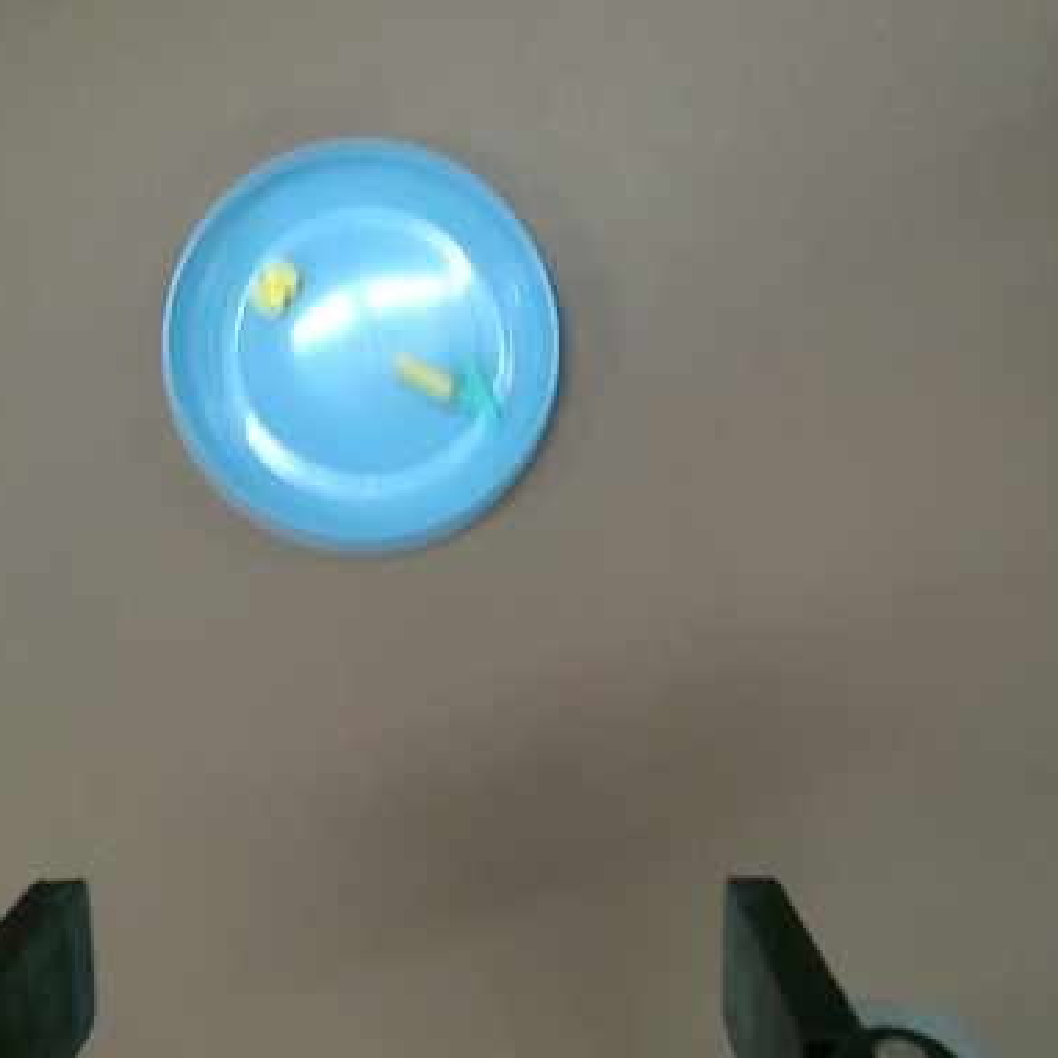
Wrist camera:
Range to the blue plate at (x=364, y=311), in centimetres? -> 54.7 cm
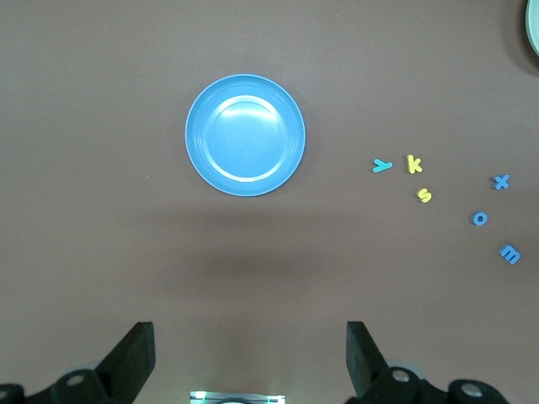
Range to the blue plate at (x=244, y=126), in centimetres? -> 55.1 cm
